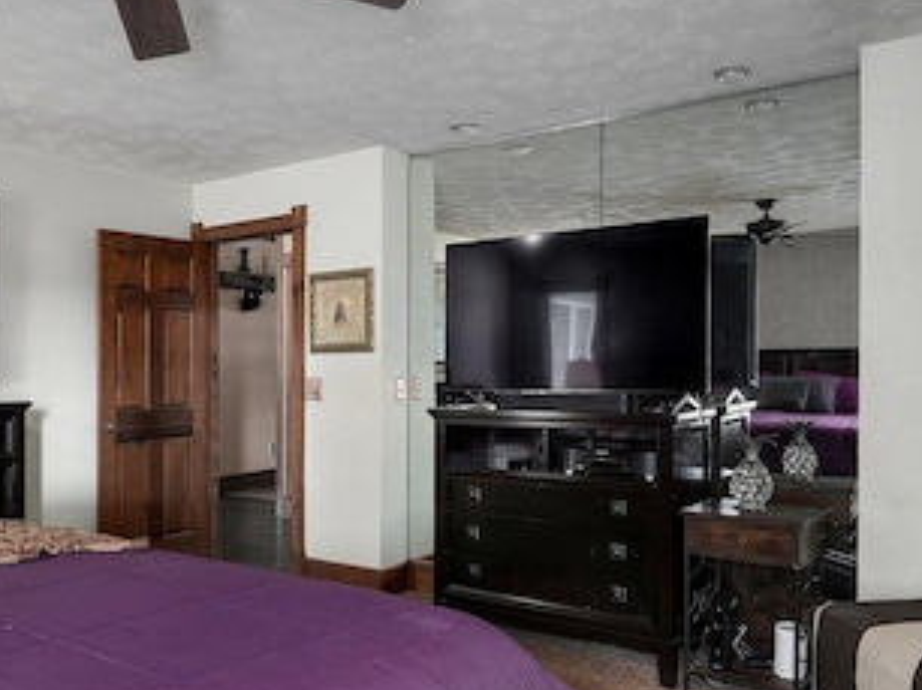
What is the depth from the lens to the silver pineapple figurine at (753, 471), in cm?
336.7
